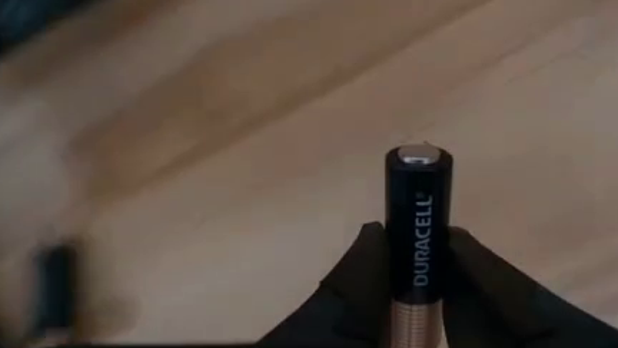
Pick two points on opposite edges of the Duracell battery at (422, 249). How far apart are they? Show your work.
True size: about 1.1 cm
Opposite edges: (389, 249), (447, 249)
Size in pixels = 447 - 389 = 58 px
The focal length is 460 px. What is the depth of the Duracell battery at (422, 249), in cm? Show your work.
Depth = focal length * true size / size in pixels = 460 * 1.1 / 58 = 8.7 cm
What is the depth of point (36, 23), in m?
0.148
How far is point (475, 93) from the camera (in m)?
0.153
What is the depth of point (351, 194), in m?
0.160
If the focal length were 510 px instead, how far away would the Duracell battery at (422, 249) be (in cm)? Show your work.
Depth = focal length * true size / size in pixels = 510 * 1.1 / 58 = 9.7 cm
